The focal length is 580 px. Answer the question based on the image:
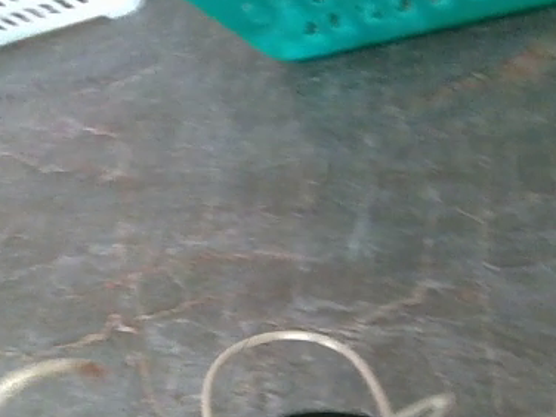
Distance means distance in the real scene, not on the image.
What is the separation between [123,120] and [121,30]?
0.06 metres

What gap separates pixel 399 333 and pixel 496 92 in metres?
0.07

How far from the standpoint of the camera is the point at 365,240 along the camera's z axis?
0.16 m

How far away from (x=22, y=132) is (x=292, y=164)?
6.44 inches

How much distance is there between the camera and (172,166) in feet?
0.72

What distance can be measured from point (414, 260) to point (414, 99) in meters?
0.05

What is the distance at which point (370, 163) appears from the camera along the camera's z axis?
0.561 feet

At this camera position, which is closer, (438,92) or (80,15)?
(438,92)

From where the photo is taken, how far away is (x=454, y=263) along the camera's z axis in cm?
14.1

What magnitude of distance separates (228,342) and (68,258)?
8.8cm

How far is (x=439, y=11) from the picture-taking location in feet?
0.55

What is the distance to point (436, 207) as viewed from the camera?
15.1cm

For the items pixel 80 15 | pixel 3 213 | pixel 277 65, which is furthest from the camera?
pixel 80 15

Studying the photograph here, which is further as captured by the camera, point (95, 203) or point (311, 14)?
point (95, 203)

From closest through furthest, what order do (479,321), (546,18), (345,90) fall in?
(479,321), (546,18), (345,90)

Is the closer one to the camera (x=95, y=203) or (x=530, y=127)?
(x=530, y=127)

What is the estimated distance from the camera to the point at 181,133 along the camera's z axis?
0.742 feet

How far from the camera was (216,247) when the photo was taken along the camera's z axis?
7.35 inches

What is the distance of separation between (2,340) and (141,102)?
107mm

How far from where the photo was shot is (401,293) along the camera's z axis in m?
0.14

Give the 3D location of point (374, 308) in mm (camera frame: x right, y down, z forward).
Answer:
(25, 26, 146)

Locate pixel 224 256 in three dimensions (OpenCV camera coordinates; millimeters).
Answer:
(-16, 15, 183)

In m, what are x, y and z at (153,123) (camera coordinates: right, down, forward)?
(-0.049, -0.033, 0.239)
